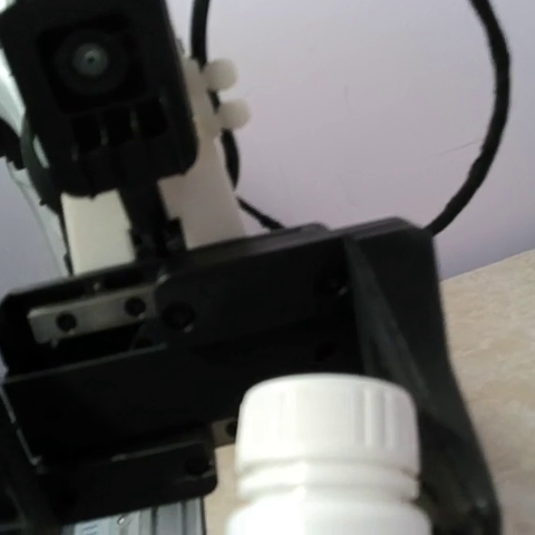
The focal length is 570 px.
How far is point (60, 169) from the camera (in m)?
0.120
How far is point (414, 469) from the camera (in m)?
0.085
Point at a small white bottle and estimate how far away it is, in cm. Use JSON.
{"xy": [329, 443], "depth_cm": 7.9}
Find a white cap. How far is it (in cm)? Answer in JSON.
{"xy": [339, 418], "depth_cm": 8.1}
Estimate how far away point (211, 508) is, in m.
0.490
